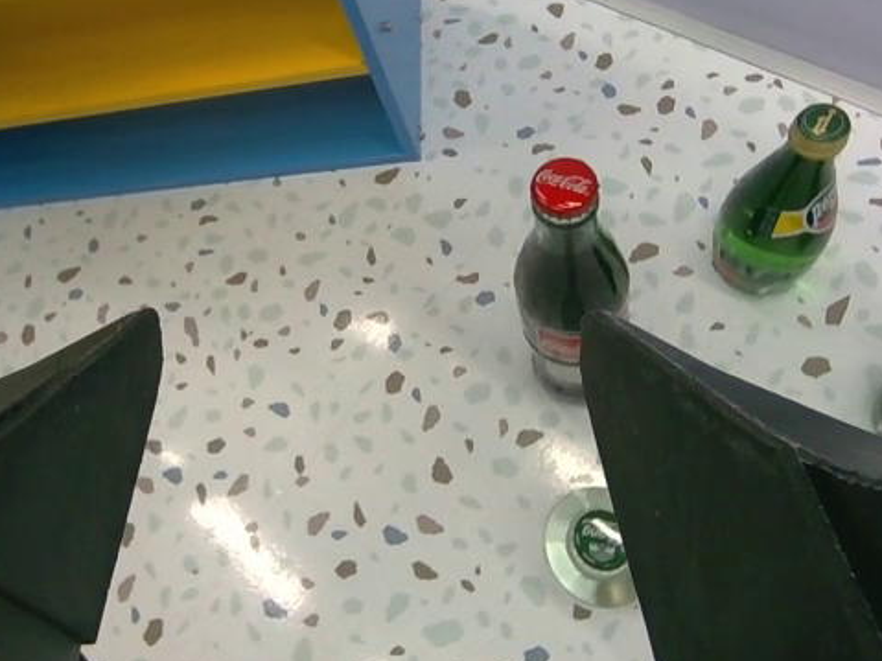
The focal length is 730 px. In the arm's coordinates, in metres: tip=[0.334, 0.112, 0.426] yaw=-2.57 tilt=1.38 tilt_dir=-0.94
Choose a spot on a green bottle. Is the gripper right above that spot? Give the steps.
Green bottle: pixel (776, 220)
Where the gripper would land: (527, 539)
Error right in the picture ~ 0.174 m
Error up in the picture ~ 0.164 m
Picture right, in the arm's axes = (cos(yaw), sin(yaw)) = (cos(-2.57), sin(-2.57)) = (-0.841, -0.541)
Picture up, in the arm's axes = (-sin(yaw), cos(yaw)) = (0.541, -0.841)
Move = error right * picture right + error up * picture up = 0.174 * (-0.841, -0.541) + 0.164 * (0.541, -0.841) = (-0.058, -0.232) m
Target = tip + move = (0.334, 0.112) + (-0.058, -0.232) = (0.276, -0.120) m
Length of the move = sqrt((-0.058)**2 + (-0.232)**2) = 0.239 m
Lined up (within 0.02 m)? 0.239 >= 0.02, so no
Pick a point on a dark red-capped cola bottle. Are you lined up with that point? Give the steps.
Dark red-capped cola bottle: pixel (571, 266)
Where the gripper would land: (527, 539)
Error right in the picture ~ 0.047 m
Error up in the picture ~ 0.096 m
Picture right, in the arm's axes = (cos(yaw), sin(yaw)) = (cos(-2.57), sin(-2.57)) = (-0.841, -0.541)
Picture up, in the arm's axes = (-sin(yaw), cos(yaw)) = (0.541, -0.841)
Move = error right * picture right + error up * picture up = 0.047 * (-0.841, -0.541) + 0.096 * (0.541, -0.841) = (0.012, -0.106) m
Target = tip + move = (0.334, 0.112) + (0.012, -0.106) = (0.346, 0.006) m
Length of the move = sqrt(0.012**2 + (-0.106)**2) = 0.107 m
Lined up (within 0.02 m)? 0.107 >= 0.02, so no
